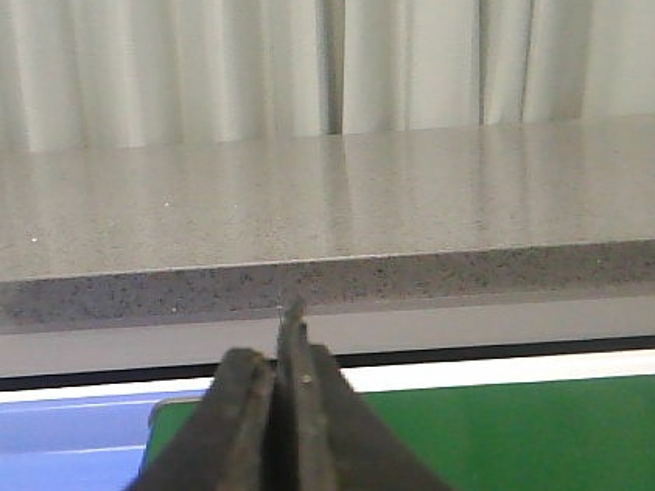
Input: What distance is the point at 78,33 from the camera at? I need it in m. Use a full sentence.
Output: The photo places the point at 78,33 at a depth of 1.117m.
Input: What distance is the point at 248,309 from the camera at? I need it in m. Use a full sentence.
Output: The photo places the point at 248,309 at a depth of 0.614m.
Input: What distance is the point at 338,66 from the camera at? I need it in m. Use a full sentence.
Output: The photo places the point at 338,66 at a depth of 1.175m.
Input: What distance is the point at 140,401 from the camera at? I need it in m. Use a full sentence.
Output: The photo places the point at 140,401 at a depth of 0.524m.
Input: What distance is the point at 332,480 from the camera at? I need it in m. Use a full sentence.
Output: The photo places the point at 332,480 at a depth of 0.078m.
